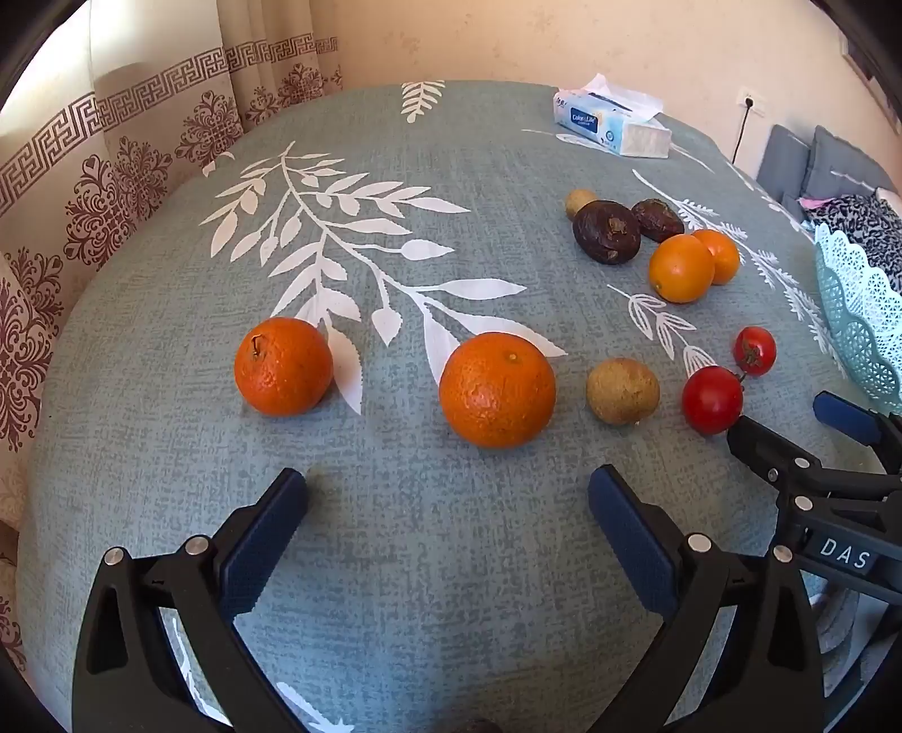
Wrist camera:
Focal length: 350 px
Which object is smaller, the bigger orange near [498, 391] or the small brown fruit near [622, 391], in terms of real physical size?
The small brown fruit.
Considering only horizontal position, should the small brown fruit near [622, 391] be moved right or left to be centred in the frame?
Left.
